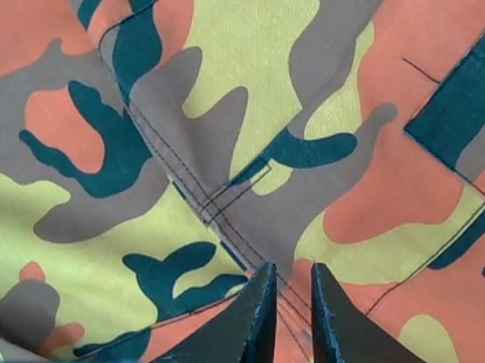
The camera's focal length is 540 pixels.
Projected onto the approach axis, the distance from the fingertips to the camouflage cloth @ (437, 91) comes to 4.4 inches.
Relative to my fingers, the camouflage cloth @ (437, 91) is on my right.
